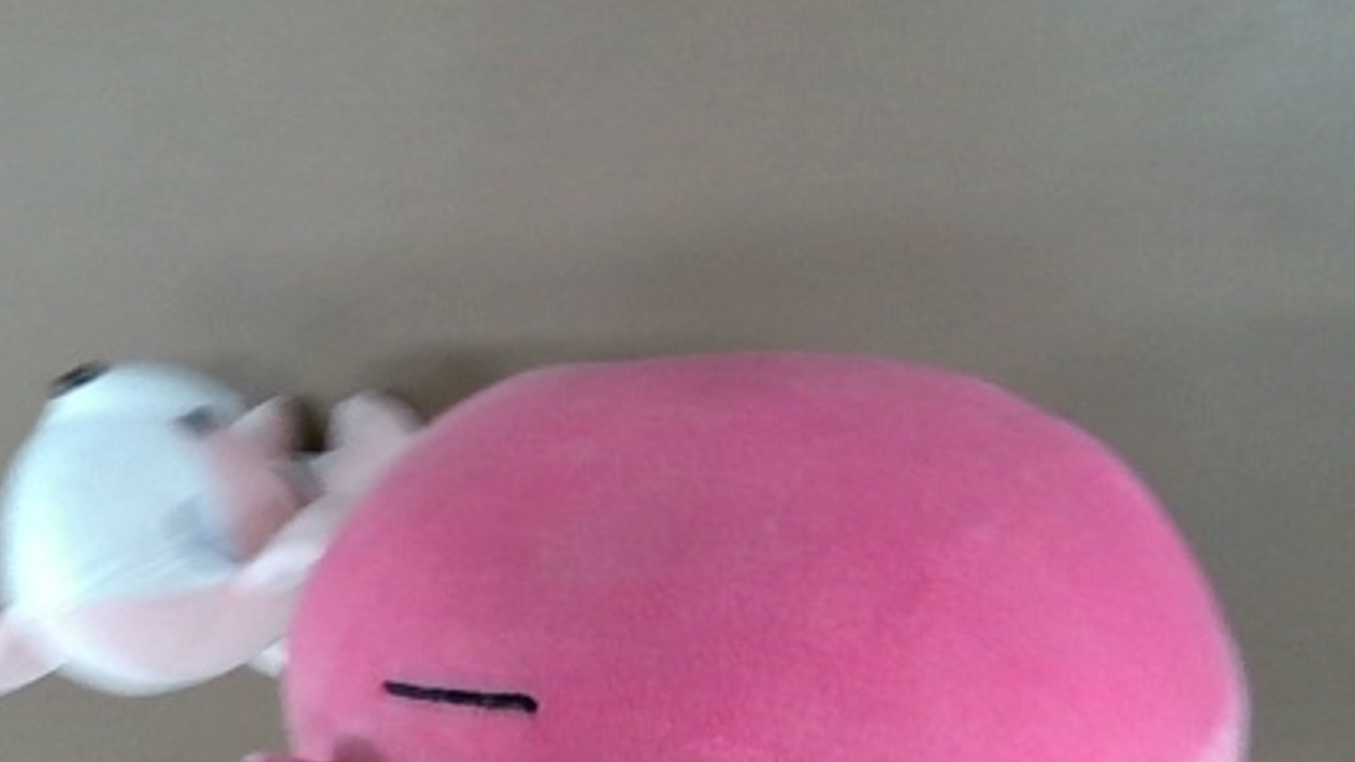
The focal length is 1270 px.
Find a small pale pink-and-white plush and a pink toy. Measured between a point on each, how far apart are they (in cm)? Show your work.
Small pale pink-and-white plush: pixel (162, 524), depth ≈ 40.4 cm
Pink toy: pixel (839, 642), depth ≈ 20.1 cm
Difference across the image ≈ 18.0 cm
Depth difference = 40.4 − 20.1 = 20.3 cm
Straight-line distance = √(difference across the image² + depth difference²) = √(18.0² + 20.3²) = 27.1 cm
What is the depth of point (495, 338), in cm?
51.4
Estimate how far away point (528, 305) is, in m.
0.505
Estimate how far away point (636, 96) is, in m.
0.465
